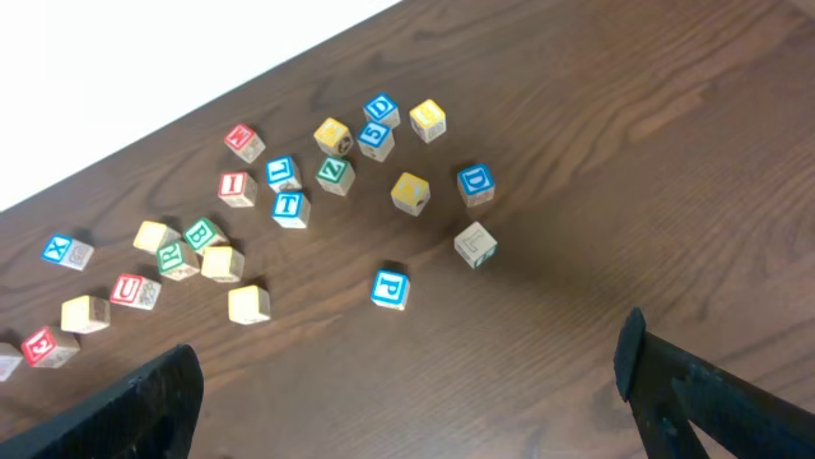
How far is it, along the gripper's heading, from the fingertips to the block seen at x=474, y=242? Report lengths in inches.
11.3

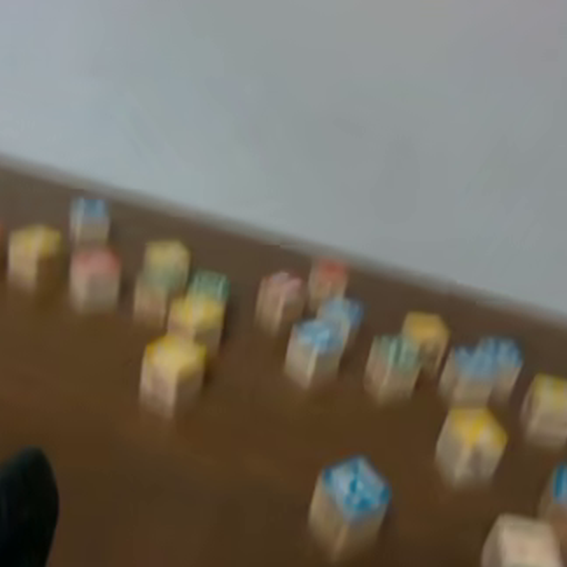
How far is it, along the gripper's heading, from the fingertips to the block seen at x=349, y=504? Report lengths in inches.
5.6

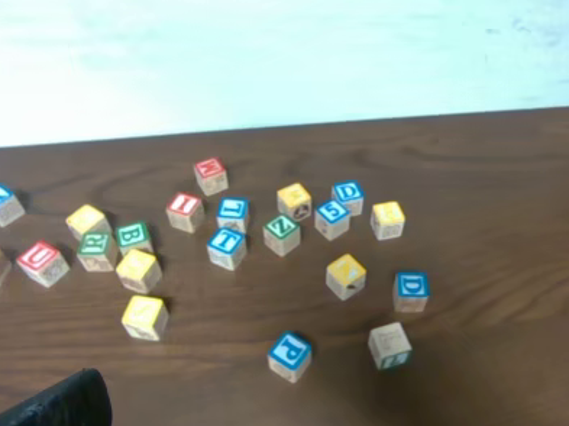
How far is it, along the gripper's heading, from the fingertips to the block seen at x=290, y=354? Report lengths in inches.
10.7

